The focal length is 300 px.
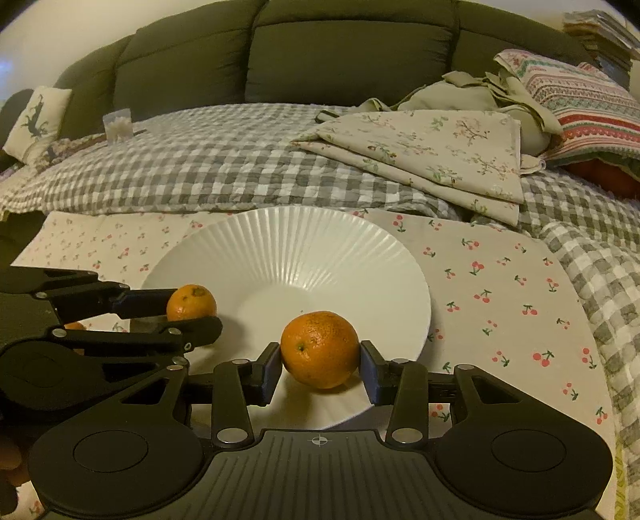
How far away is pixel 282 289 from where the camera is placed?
0.252 metres

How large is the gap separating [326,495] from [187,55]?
1106mm

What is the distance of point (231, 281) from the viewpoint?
24.8cm

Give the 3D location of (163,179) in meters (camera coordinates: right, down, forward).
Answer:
(-0.225, -0.139, 0.368)

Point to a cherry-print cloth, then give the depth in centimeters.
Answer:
(500, 288), 23.0 centimeters

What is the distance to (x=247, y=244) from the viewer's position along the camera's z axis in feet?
0.877

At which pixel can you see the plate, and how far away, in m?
(288, 248), 0.269 m

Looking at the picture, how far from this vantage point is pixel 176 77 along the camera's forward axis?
2.415ft

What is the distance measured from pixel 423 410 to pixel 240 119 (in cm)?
66.9

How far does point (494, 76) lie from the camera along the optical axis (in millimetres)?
481

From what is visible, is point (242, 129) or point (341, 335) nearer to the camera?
point (341, 335)

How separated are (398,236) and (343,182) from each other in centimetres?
10.1

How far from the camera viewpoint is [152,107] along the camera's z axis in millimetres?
787

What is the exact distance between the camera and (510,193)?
28.8cm

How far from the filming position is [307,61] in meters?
0.666

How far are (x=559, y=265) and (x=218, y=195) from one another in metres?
0.395

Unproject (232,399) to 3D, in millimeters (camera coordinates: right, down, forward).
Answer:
(-24, 33, 73)

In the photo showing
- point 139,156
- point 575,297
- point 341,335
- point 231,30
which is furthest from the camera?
point 231,30

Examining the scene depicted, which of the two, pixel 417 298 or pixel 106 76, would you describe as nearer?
pixel 417 298
